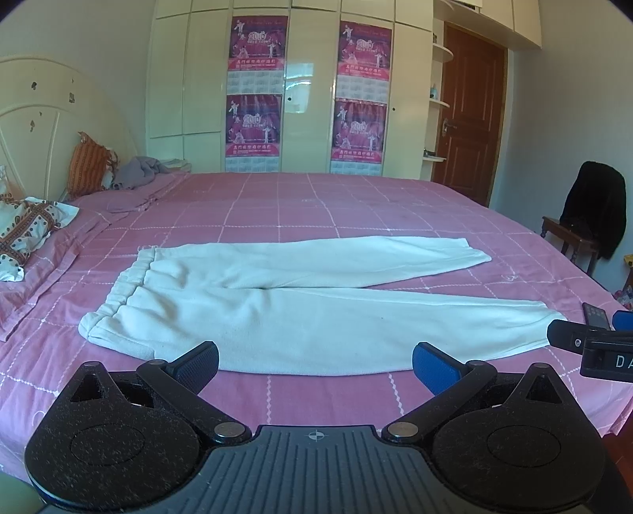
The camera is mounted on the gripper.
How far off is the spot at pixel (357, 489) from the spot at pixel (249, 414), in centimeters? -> 27.7
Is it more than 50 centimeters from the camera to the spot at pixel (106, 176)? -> yes
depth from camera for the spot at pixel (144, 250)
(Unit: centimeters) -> 58.4
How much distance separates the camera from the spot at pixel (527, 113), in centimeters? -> 216.9
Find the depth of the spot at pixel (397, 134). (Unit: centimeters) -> 201.2
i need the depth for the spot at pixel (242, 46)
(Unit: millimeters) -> 1540
